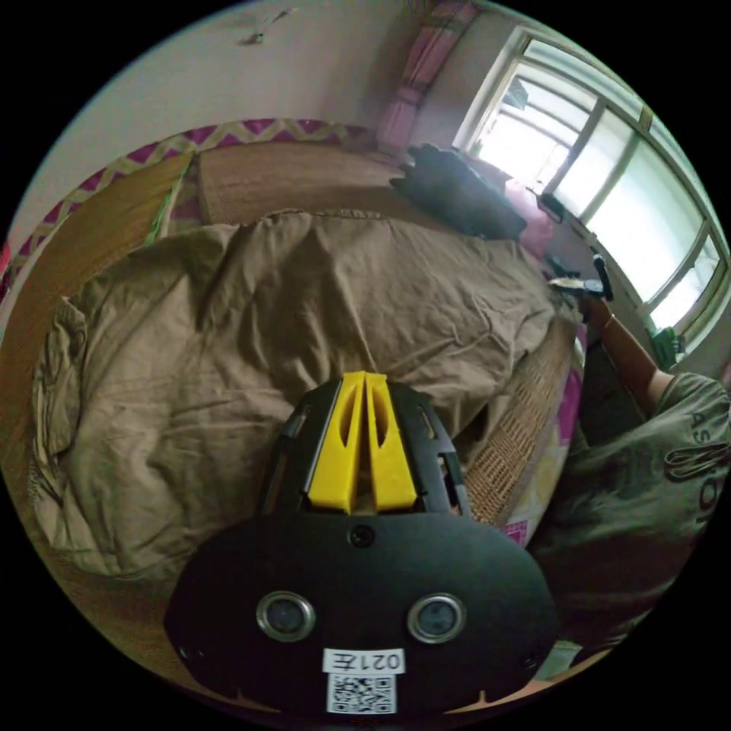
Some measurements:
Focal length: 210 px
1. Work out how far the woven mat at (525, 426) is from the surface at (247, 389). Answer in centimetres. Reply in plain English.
Measured in 3D, the distance from the woven mat at (525, 426) to the surface at (247, 389) is 36.7 cm.
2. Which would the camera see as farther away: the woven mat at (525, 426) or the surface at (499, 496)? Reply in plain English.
Between the woven mat at (525, 426) and the surface at (499, 496), the more distant from the lens is the woven mat at (525, 426).
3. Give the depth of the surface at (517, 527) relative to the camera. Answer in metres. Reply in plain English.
From the lens, the surface at (517, 527) is about 0.220 m away.
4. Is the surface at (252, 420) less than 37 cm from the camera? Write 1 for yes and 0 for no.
1
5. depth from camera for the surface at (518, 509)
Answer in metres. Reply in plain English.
The surface at (518, 509) lies at roughly 0.229 m from the camera.
